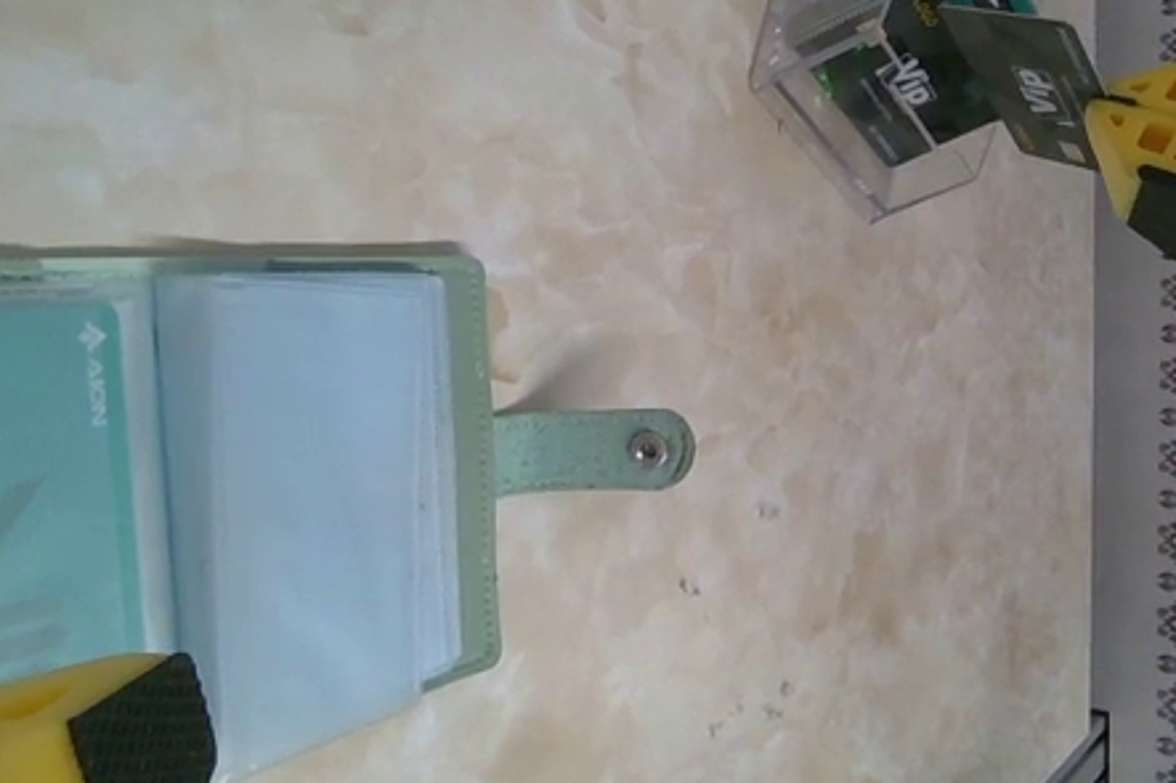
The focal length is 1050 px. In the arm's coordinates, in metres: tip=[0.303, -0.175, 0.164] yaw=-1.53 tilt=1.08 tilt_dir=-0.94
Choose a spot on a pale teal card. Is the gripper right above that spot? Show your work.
Pale teal card: pixel (1, 484)
Where the gripper would land: (3, 562)
Offset right in the image ≈ -0.001 m
Offset up in the image ≈ 0.013 m
Image right, in the arm's axes = (cos(yaw), sin(yaw)) = (cos(-1.53), sin(-1.53)) = (0.041, -0.999)
Image up, in the arm's axes = (-sin(yaw), cos(yaw)) = (0.999, 0.041)
Move = offset right * image right + offset up * image up = -0.001 * (0.041, -0.999) + 0.013 * (0.999, 0.041) = (0.013, 0.002) m
New position = tip + move = (0.303, -0.175) + (0.013, 0.002) = (0.316, -0.173) m
Distance to move = sqrt(0.013^2 + 0.002^2) = 0.013 m
Lined up (within 0.02 m)? 0.013 < 0.02, so yes
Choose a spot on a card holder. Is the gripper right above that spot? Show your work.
Card holder: pixel (317, 484)
Where the gripper would land: (3, 562)
Offset right in the image ≈ 0.059 m
Offset up in the image ≈ 0.009 m
Image right, in the arm's axes = (cos(yaw), sin(yaw)) = (cos(-1.53), sin(-1.53)) = (0.041, -0.999)
Image up, in the arm's axes = (-sin(yaw), cos(yaw)) = (0.999, 0.041)
Move = offset right * image right + offset up * image up = 0.059 * (0.041, -0.999) + 0.009 * (0.999, 0.041) = (0.011, -0.059) m
New position = tip + move = (0.303, -0.175) + (0.011, -0.059) = (0.314, -0.234) m
Distance to move = sqrt(0.011^2 + (-0.059)^2) = 0.060 m
Lined up (within 0.02 m)? 0.060 >= 0.02, so no
